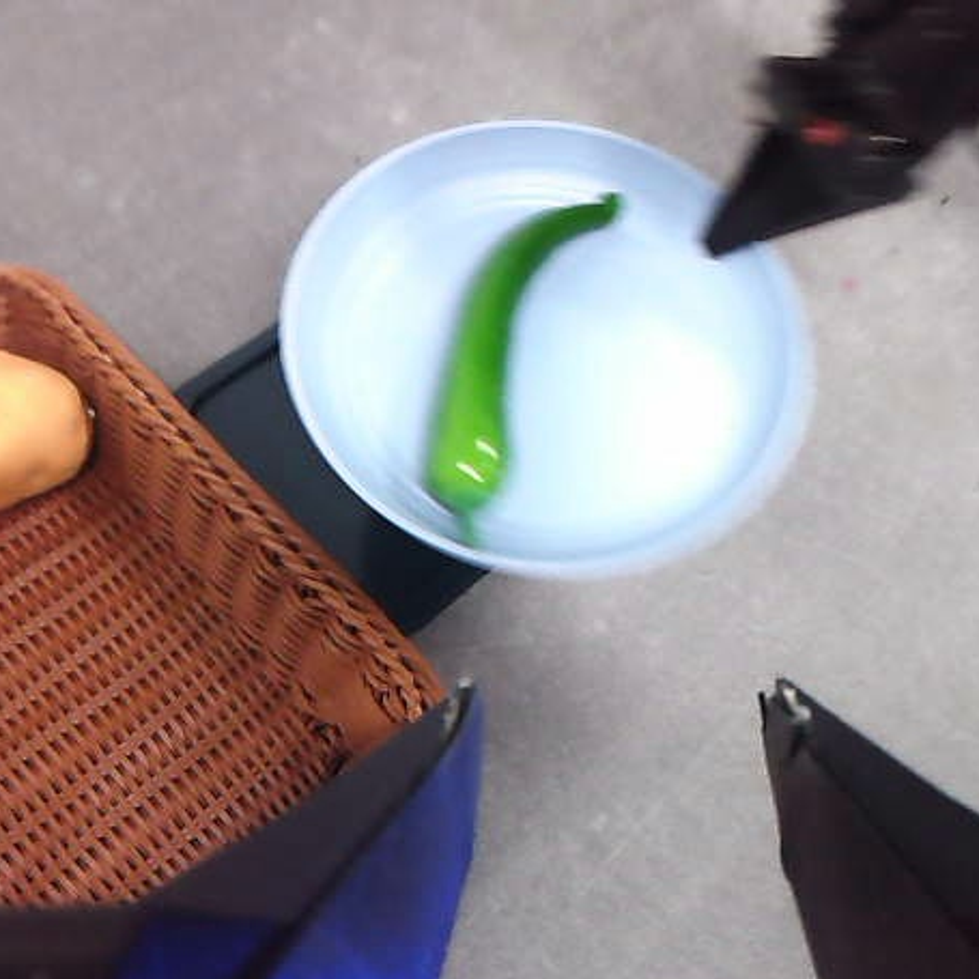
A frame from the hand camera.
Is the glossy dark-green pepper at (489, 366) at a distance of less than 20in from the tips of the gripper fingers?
Yes.

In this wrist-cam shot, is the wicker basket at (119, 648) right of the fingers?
No.

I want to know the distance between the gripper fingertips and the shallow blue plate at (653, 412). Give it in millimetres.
226mm.

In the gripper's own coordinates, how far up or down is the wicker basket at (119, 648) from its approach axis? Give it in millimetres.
117mm down.

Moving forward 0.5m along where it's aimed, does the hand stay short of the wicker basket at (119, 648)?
No.

